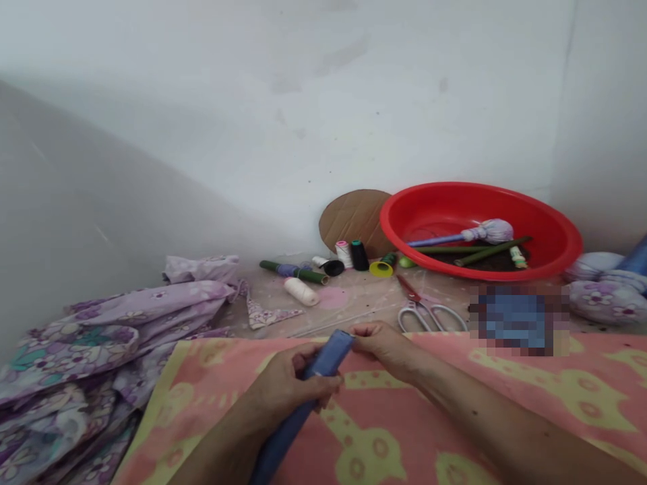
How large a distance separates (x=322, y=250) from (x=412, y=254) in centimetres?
35.0

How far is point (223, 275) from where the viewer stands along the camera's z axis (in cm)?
51.0

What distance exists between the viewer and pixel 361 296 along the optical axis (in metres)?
0.50

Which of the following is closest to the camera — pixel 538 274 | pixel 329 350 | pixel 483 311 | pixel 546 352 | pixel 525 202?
pixel 329 350

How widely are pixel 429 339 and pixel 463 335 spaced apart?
57mm

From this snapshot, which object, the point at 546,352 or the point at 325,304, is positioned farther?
the point at 325,304

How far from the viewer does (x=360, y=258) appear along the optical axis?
1.969ft

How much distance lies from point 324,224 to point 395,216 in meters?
0.20

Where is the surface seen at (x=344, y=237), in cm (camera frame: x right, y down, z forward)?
(6.4, -1.9, 64.0)

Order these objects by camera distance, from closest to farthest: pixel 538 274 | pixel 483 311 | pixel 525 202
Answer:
pixel 483 311 < pixel 538 274 < pixel 525 202

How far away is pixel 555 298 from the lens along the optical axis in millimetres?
348

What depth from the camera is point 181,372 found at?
1.131 ft

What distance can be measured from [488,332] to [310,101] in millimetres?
1021

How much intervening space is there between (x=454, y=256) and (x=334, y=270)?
32.1 cm

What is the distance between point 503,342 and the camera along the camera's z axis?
1.149 feet

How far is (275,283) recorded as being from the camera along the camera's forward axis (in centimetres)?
63.5

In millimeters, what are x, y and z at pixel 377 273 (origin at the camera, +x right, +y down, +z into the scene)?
(143, 109, 561)

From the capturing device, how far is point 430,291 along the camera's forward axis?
0.48 meters

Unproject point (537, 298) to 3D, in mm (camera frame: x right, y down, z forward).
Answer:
(352, 122, 348)

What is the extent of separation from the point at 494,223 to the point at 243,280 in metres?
0.72

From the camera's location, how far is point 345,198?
1.973ft

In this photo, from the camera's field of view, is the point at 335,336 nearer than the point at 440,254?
Yes
